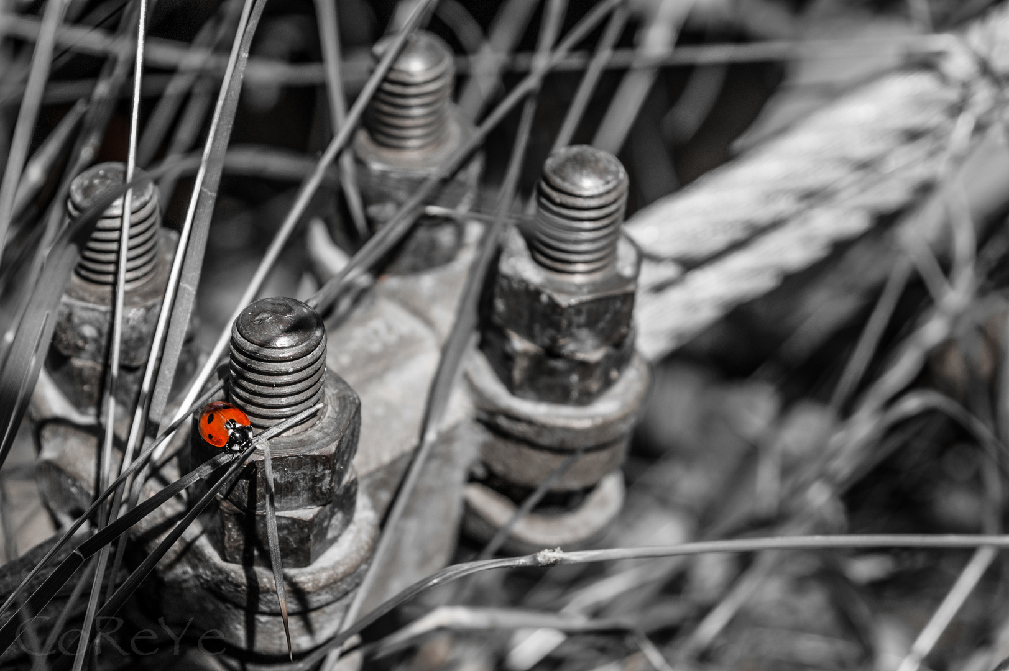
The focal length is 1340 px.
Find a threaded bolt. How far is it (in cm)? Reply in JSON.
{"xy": [278, 359], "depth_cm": 15.6}
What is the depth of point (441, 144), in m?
0.218
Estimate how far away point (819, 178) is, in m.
0.242
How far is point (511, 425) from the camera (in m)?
0.201
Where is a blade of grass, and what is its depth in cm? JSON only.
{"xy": [192, 519], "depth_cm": 15.5}
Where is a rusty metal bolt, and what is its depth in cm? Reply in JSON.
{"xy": [296, 453], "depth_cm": 16.2}
